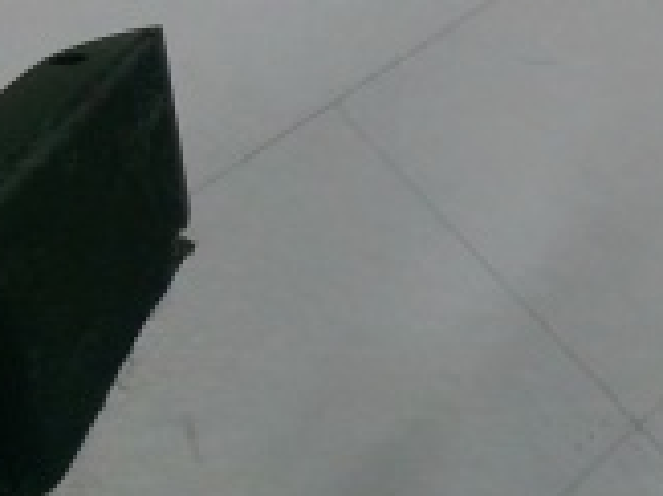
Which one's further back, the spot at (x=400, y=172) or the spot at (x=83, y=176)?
the spot at (x=400, y=172)
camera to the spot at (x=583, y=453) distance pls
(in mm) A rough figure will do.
152 millimeters
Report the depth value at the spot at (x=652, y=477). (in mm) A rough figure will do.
148 millimeters
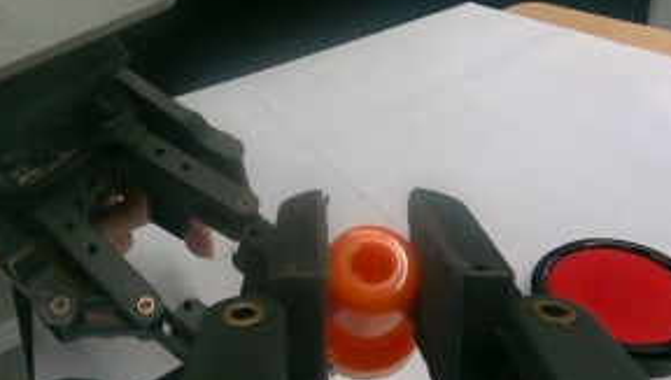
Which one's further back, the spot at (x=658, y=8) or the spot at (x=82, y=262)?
the spot at (x=658, y=8)
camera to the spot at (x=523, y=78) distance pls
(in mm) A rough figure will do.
421 millimeters
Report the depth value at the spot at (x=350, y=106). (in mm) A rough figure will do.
422 millimeters
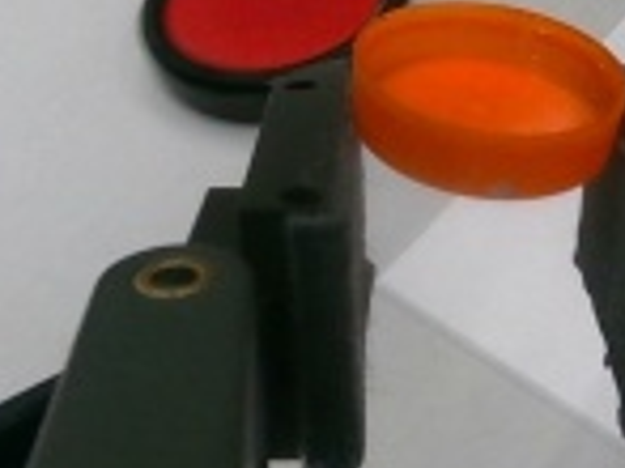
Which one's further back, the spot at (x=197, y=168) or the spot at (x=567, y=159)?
the spot at (x=197, y=168)
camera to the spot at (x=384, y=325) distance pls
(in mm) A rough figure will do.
188 millimeters
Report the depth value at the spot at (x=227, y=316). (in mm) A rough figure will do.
69 millimeters
